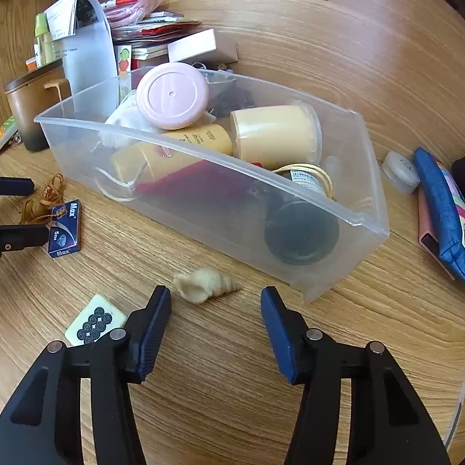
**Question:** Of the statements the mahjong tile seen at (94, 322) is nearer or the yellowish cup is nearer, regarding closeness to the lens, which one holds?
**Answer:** the mahjong tile is nearer

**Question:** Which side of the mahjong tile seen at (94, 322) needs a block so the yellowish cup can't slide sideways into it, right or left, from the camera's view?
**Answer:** right

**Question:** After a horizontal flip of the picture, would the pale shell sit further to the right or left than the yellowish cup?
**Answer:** right

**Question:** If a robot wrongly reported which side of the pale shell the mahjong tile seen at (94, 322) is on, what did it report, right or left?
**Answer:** right

